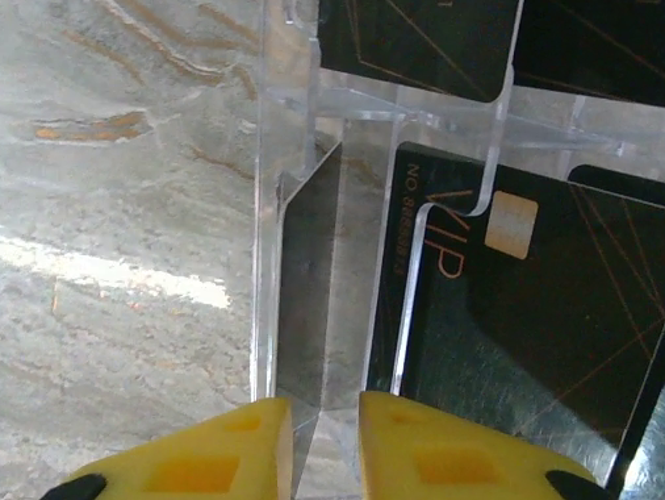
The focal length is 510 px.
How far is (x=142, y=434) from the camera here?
150mm

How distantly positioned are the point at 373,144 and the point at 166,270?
0.061 m

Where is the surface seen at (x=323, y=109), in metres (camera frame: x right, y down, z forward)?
(-0.002, -0.032, 0.115)

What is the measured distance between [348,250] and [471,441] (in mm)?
68

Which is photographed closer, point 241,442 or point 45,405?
point 241,442

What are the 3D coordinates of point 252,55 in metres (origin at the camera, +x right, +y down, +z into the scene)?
(-0.018, -0.044, 0.114)

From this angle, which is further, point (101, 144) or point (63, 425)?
point (63, 425)

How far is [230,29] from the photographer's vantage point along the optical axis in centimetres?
11.1

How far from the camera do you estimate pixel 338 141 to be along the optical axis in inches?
4.56

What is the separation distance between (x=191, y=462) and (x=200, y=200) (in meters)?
0.069

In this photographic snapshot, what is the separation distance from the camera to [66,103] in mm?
109

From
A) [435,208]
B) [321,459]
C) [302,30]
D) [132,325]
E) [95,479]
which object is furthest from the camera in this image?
[321,459]

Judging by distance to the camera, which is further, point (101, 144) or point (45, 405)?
point (45, 405)

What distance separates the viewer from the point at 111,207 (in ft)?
0.396

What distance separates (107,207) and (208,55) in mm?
43

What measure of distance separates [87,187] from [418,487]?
0.097 metres

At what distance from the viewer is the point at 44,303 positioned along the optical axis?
127 millimetres

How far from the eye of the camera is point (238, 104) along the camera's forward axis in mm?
118

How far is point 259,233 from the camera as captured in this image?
0.133 m

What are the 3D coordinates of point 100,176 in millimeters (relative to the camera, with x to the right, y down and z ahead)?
(-54, -17, 117)

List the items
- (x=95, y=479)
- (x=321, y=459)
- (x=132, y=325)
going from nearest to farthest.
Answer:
(x=95, y=479) < (x=132, y=325) < (x=321, y=459)

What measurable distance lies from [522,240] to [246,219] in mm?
72

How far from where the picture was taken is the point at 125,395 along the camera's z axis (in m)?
0.143
